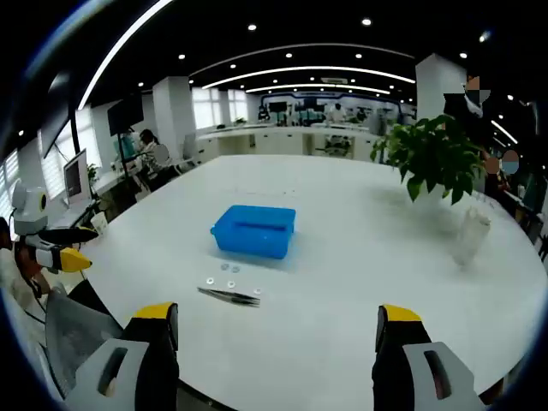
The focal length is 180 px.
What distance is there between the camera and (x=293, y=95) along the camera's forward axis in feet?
15.734

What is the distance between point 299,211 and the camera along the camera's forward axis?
1.681ft

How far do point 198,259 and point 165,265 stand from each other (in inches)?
3.31

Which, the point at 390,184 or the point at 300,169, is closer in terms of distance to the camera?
the point at 390,184

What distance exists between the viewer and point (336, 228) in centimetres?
43.9

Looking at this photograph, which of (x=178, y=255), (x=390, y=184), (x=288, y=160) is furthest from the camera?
(x=288, y=160)

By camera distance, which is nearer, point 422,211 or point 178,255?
point 178,255

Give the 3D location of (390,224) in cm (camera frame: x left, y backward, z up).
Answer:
(-31.4, -43.0, -1.5)

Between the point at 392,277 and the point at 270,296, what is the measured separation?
0.780ft

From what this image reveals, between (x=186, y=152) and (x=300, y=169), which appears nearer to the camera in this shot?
(x=300, y=169)

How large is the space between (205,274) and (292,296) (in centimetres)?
17.6

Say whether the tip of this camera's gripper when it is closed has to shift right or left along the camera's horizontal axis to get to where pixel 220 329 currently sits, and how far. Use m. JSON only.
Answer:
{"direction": "left", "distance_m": 0.091}

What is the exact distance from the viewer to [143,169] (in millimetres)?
1872

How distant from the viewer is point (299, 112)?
4604 mm

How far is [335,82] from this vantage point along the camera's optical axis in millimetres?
4035

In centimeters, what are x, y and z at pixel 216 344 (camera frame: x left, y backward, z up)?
(8.9, -21.2, -18.6)

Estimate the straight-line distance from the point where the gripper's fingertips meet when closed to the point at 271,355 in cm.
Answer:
14.7

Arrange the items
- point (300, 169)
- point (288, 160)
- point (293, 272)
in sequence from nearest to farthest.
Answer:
1. point (293, 272)
2. point (300, 169)
3. point (288, 160)

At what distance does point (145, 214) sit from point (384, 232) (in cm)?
80.2

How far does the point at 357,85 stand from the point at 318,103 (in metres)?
1.438

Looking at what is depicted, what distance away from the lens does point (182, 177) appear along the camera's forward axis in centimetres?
89.6

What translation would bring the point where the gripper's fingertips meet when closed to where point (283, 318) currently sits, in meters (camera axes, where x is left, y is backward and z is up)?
(-0.008, -0.127, -0.092)

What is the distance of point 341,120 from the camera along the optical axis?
417.9 centimetres

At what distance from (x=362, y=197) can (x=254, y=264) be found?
0.438 metres

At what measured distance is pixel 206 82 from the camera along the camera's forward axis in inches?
152.93

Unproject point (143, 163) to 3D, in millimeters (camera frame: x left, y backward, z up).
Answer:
(1755, -1842, 732)

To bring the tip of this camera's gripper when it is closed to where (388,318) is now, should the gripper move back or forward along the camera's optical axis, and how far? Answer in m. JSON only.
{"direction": "back", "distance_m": 0.048}
